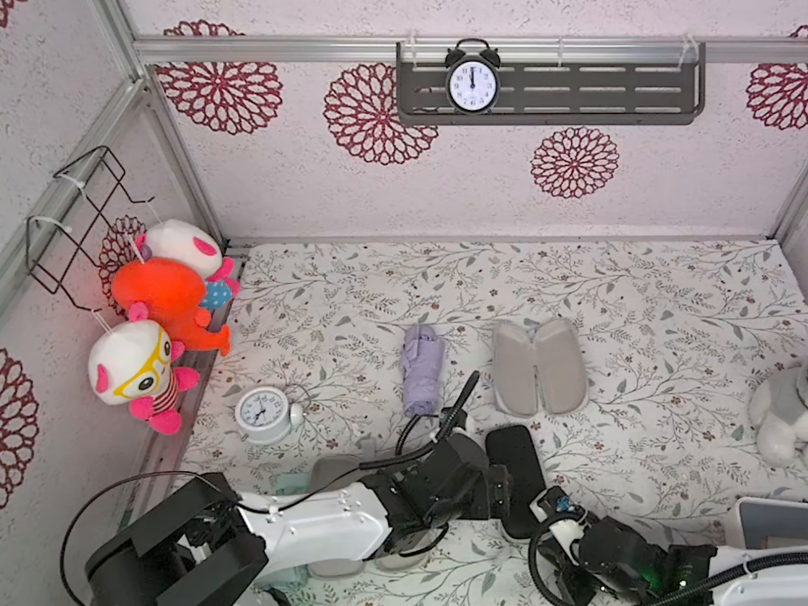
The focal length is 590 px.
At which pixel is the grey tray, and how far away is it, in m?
(753, 518), 0.820 m
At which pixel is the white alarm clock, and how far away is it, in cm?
(264, 415), 94.7 cm
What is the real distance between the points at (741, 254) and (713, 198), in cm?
13.0
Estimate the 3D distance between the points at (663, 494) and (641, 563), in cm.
28.2
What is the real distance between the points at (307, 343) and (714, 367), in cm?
73.0
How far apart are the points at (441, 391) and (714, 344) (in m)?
0.50
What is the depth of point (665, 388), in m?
1.02
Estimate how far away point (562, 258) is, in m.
1.22
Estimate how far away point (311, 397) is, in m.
1.00
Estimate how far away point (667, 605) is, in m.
0.65
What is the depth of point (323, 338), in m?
1.08
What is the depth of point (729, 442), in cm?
95.7
